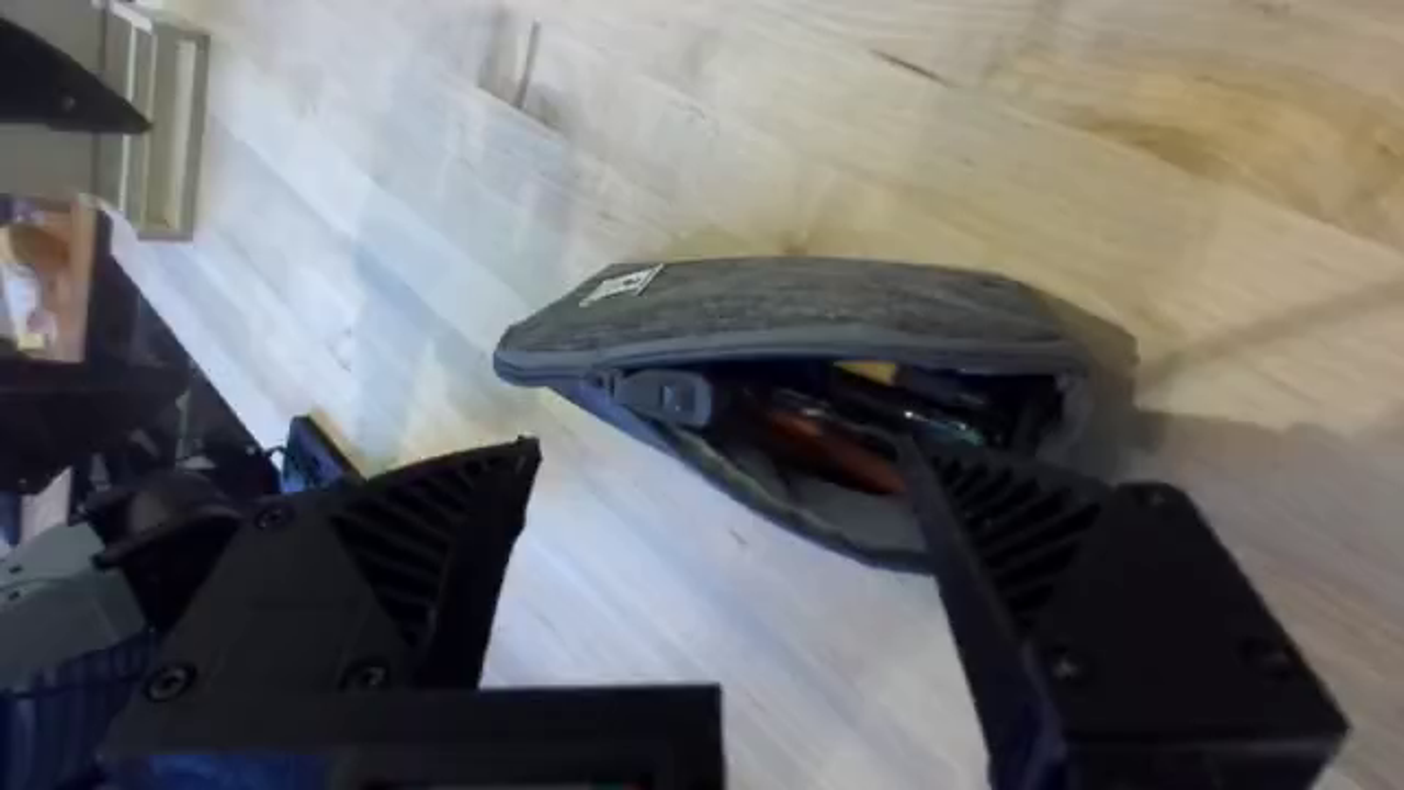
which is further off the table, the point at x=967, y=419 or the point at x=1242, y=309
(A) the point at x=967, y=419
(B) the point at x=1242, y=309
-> A
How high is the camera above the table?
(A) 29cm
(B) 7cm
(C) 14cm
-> A
